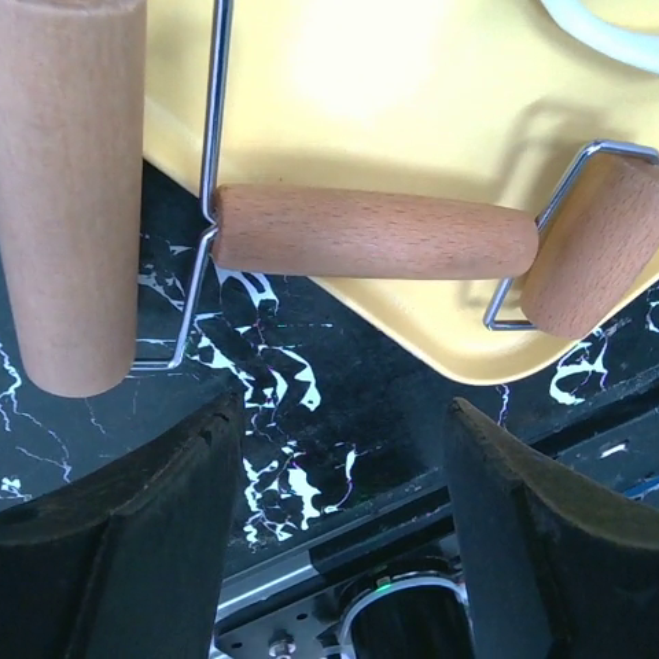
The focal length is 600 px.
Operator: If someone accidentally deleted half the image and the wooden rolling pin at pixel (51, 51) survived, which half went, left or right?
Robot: right
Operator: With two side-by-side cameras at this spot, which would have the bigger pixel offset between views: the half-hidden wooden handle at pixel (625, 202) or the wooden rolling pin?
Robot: the wooden rolling pin
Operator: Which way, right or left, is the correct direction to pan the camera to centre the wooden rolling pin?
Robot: left
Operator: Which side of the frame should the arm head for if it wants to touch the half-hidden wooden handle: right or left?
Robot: right
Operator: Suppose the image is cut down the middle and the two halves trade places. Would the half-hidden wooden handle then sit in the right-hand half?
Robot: no
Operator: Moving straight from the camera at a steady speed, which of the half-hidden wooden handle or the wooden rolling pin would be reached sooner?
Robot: the wooden rolling pin
